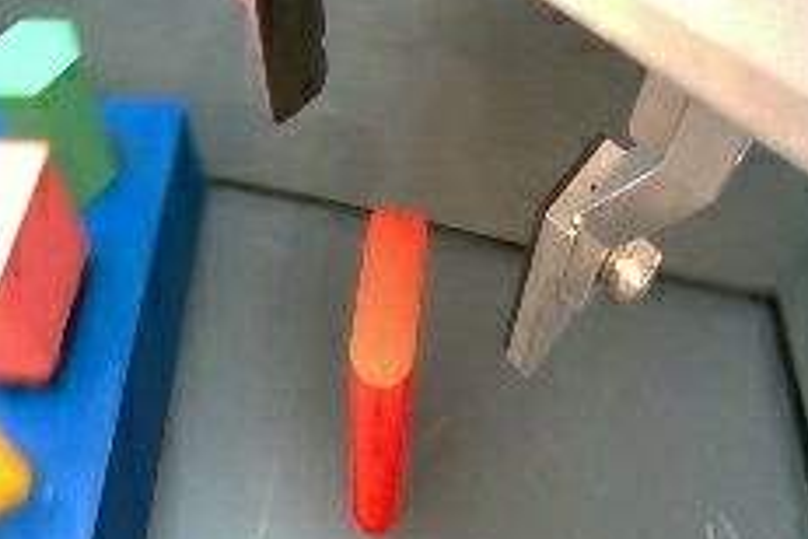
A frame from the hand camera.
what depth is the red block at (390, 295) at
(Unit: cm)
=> 17.4 cm
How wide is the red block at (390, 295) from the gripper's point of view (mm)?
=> 18 mm
